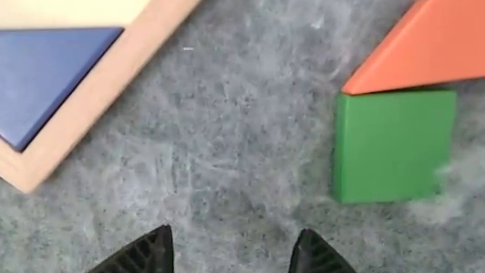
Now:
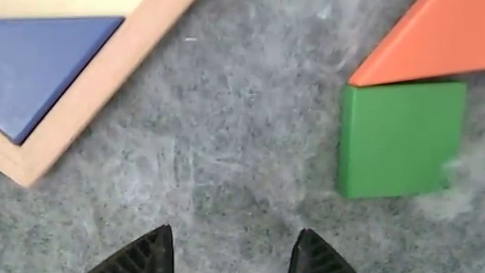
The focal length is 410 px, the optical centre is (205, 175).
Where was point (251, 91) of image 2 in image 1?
[247, 99]
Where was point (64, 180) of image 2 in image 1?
[64, 186]
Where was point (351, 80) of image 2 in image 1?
[344, 88]
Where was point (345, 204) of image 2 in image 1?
[340, 208]
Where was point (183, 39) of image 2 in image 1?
[181, 49]
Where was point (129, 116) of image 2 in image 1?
[128, 123]
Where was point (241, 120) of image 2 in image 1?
[237, 127]
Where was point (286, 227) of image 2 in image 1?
[282, 232]
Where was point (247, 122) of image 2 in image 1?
[243, 129]
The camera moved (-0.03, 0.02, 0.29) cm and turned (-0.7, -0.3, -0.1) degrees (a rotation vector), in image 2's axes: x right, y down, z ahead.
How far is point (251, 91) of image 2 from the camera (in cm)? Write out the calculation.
In image 1: (247, 99)
Lens distortion: small
Corrected for the turn = (247, 99) rotated by (0.7, 0.3, 0.1) degrees = (249, 94)
Shift in y = 94 - 91 = 3 px, too small to triangulate
Depth ≈ 13.0 cm
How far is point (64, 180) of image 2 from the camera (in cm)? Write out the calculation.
In image 1: (64, 186)
Lens distortion: small
Corrected for the turn = (64, 186) rotated by (0.7, 0.3, 0.1) degrees = (66, 181)
Shift in x = 66 - 64 = 2 px, too small to triangulate
Depth ≈ 13.5 cm
